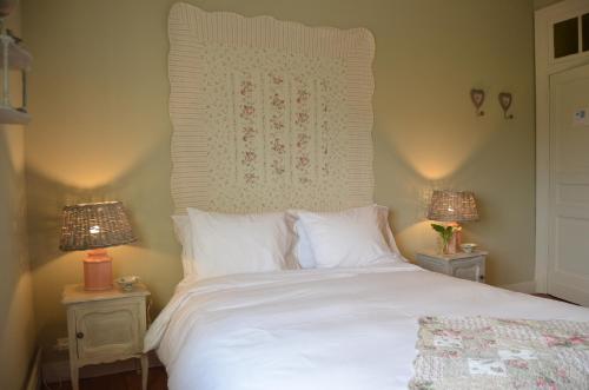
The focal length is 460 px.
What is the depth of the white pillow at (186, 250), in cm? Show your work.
Endpoints: (178, 214), (191, 276)
Physical span ≈ 35.3 cm
Apparent span = sqrt((191 - 178)^2 + (276 - 214)^2) = 63 px
Distance = focal length * physical span / apparent span = 460 * 35.3 / 63 = 257.7 cm
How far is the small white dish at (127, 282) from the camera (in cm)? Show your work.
Endpoints: (116, 282), (139, 282)
Physical span ≈ 11.5 cm
Apparent span = 139 - 116 = 23 px
Distance = focal length * physical span / apparent span = 460 * 11.5 / 23 = 230.0 cm
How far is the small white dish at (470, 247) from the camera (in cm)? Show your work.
Endpoints: (460, 248), (477, 247)
Physical span ≈ 12.4 cm
Apparent span = sqrt((477 - 460)^2 + (248 - 247)^2) = 17 px
Distance = focal length * physical span / apparent span = 460 * 12.4 / 17 = 335.5 cm
